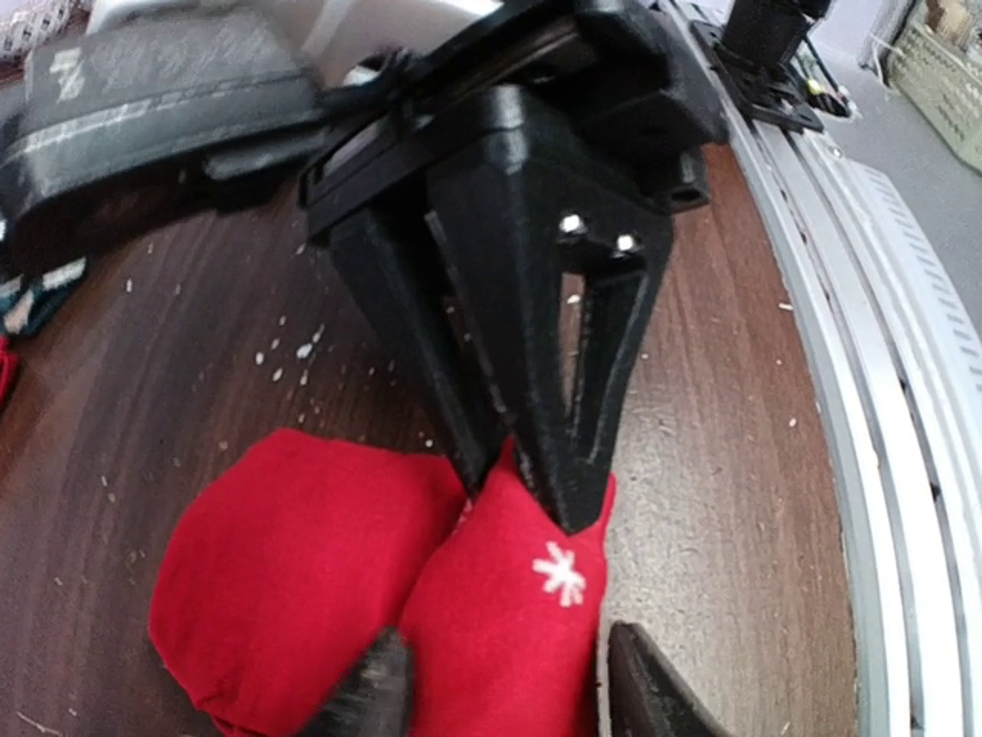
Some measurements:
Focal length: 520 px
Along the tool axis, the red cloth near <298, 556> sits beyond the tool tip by 2.1 cm.
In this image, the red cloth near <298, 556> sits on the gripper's left.
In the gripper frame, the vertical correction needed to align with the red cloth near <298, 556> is 0.2 cm up.
